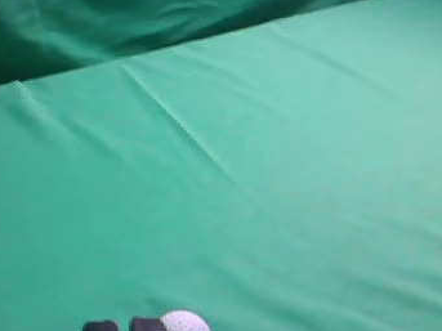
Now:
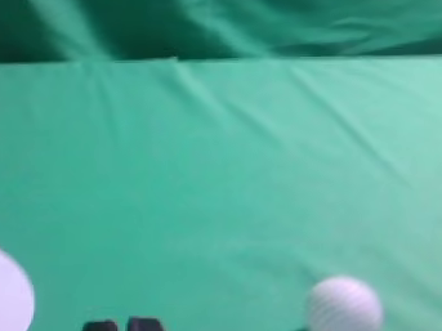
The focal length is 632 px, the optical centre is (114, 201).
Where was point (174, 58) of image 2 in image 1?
[17, 81]
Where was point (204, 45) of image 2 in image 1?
[44, 60]
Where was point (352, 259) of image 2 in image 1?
[191, 275]
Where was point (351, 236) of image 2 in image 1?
[189, 250]
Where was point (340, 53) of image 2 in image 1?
[170, 37]
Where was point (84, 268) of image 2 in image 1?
out of view
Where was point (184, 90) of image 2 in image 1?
[31, 116]
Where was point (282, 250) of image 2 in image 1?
[133, 281]
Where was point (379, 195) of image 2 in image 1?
[210, 198]
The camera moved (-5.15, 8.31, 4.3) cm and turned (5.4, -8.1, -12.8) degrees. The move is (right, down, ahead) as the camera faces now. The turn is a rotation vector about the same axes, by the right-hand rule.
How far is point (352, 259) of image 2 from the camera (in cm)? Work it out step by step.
Match in image 1: (191, 275)
Lens distortion: small
With the camera's turn undone = (191, 275) rotated by (-5.4, 8.1, 12.8) degrees = (259, 365)
Disparity in y = 365 - 259 = 106 px
Pixels from centre = 365 - 201 = 164 px
Depth = (focal length * move down - pixels from centre * move ahead) / disparity = (632 * 8.31 - 164 * 4.3) / 106 = (5251.92 - 705.2) / 106 = 4546.72 / 106 = 42.9 cm
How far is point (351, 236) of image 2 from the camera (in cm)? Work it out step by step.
Match in image 1: (189, 250)
Lens distortion: small
With the camera's turn undone = (189, 250) rotated by (-5.4, 8.1, 12.8) degrees = (262, 339)
Disparity in y = 339 - 236 = 103 px
Pixels from centre = 339 - 201 = 138 px
Depth = (focal length * move down - pixels from centre * move ahead) / disparity = (632 * 8.31 - 138 * 4.3) / 103 = (5251.92 - 593.4) / 103 = 4658.52 / 103 = 45.2 cm
